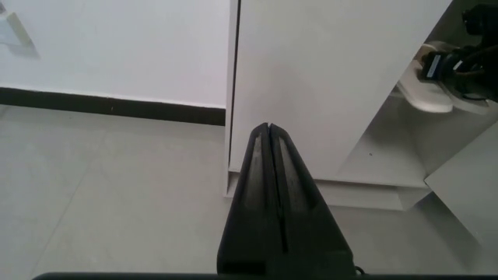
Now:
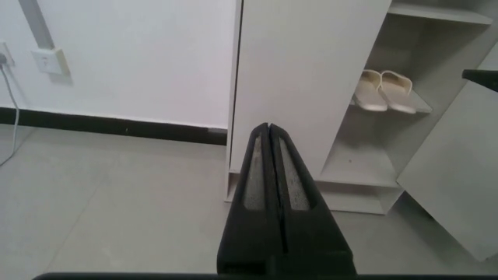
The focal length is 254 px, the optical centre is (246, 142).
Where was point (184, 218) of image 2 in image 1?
[178, 218]
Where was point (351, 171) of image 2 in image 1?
[372, 168]
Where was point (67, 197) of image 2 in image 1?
[45, 192]
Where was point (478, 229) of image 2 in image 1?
out of view
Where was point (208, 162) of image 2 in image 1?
[206, 149]
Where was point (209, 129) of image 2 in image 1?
[208, 109]
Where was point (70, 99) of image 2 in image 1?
[40, 73]
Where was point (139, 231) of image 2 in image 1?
[127, 233]
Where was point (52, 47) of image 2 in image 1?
[2, 11]
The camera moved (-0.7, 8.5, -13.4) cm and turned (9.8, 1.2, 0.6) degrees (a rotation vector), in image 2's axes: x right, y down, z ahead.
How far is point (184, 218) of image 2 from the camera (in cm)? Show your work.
Same point in image 1: (178, 218)
Lens distortion: small
Without the rotation = (178, 218) rotated by (-9.8, -1.2, -0.6) degrees = (168, 270)
Shift in y = 270 - 218 = 52 px
Pixels from centre = 270 - 142 = 128 px
Depth = (focal length * move down - pixels from centre * move ahead) / shift = (254 * 8.5 - 128 * (-13.4)) / 52 = (2159 - (-1715.2)) / 52 = 3874.2 / 52 = 74.5 cm
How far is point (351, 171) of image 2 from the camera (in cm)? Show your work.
Same point in image 1: (372, 168)
Lens distortion: small
Without the rotation = (372, 168) rotated by (-9.8, -1.2, -0.6) degrees = (370, 211)
Shift in y = 211 - 171 = 40 px
Pixels from centre = 211 - 142 = 69 px
Depth = (focal length * move down - pixels from centre * move ahead) / shift = (254 * 8.5 - 69 * (-13.4)) / 40 = (2159 - (-924.6)) / 40 = 3083.6 / 40 = 77.1 cm
